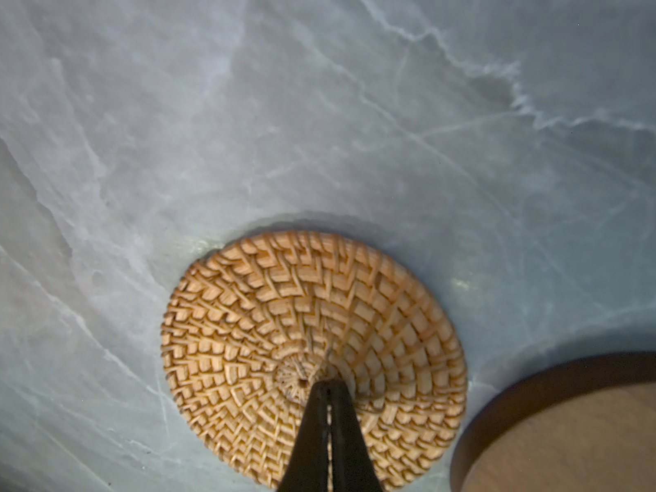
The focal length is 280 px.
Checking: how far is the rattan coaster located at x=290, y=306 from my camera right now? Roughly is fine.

9 cm.

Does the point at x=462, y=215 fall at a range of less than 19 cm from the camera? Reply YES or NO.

YES.

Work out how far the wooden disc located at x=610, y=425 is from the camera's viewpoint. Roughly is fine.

8 cm.

